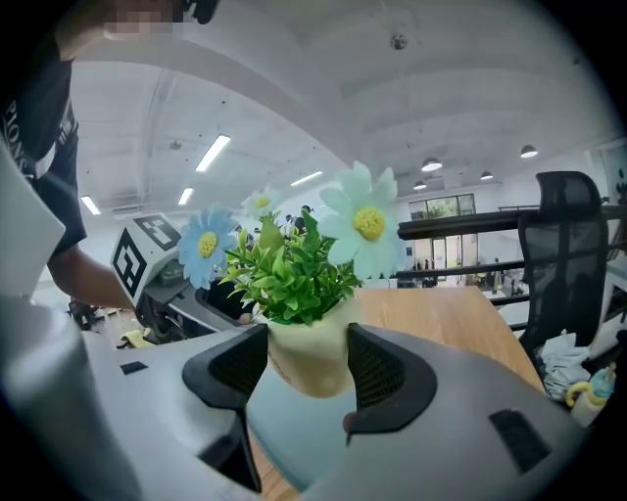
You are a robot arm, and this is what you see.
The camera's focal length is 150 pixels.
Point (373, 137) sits 10.7ft from the camera.
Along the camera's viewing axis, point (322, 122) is 4.2ft out.
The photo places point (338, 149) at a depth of 6.2ft.
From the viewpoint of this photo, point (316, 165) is 16.5ft away.
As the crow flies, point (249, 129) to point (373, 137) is 10.4ft.
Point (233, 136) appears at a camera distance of 8.8ft.
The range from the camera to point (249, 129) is 8.6ft.
